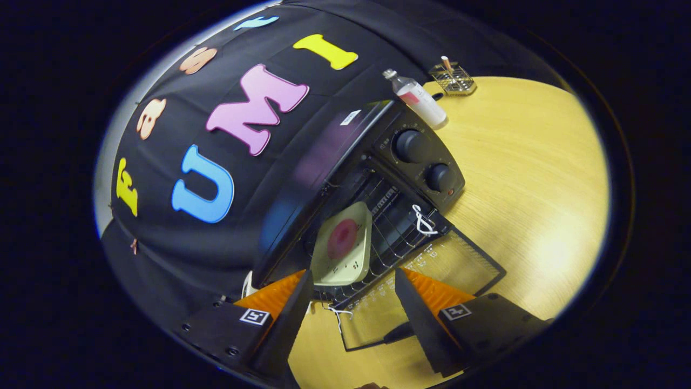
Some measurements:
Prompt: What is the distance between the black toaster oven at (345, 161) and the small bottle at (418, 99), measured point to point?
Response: 28.6 cm

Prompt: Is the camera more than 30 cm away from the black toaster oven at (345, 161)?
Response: No

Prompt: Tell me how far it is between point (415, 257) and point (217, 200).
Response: 73.4 cm

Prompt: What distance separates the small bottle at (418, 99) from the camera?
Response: 28.8 cm

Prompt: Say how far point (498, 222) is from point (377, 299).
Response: 23.1 cm

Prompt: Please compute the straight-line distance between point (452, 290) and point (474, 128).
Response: 34.3 cm

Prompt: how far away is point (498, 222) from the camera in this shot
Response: 17.0 cm

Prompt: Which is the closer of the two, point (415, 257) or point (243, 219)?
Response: Point (415, 257)

